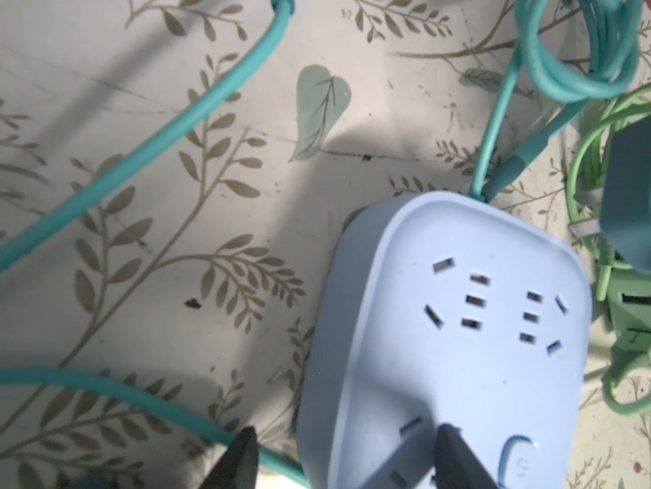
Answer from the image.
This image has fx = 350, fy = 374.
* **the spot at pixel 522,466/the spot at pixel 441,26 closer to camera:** The spot at pixel 522,466.
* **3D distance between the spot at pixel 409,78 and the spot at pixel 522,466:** 5.1 inches.
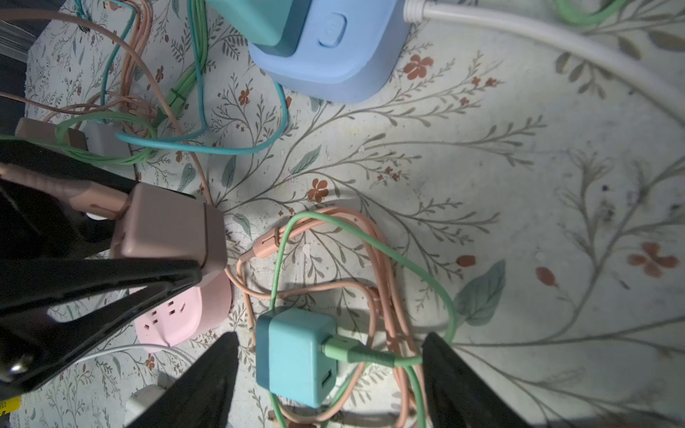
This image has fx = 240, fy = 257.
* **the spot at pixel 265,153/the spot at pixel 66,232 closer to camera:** The spot at pixel 66,232.
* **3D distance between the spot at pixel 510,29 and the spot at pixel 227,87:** 8.0 inches.
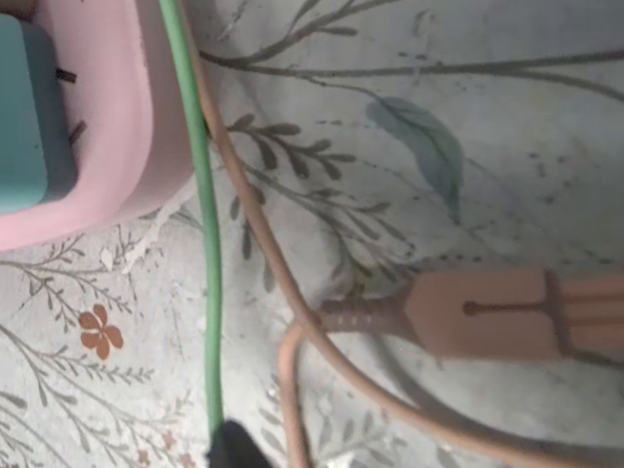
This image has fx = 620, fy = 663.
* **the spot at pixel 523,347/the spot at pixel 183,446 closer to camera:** The spot at pixel 523,347.
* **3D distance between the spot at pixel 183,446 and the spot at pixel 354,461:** 1.7 inches.
